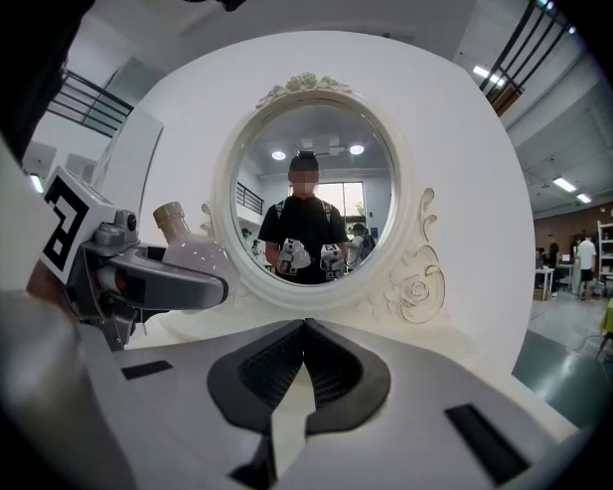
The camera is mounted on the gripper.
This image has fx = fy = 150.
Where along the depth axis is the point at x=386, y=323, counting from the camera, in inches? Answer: From where the picture was taken, the point at x=386, y=323 is about 10.9in away.
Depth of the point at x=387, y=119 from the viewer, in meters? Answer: The point at x=387, y=119 has a depth from the camera of 0.284m.
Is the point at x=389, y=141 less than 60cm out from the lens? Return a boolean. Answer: true
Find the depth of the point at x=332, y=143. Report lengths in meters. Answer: The point at x=332, y=143 appears at a camera distance of 0.350m.
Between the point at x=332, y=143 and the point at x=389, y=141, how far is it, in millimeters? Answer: From the point at x=389, y=141 to the point at x=332, y=143 it is 145mm.
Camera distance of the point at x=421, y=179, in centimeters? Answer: In camera coordinates, the point at x=421, y=179 has a depth of 26.7cm.
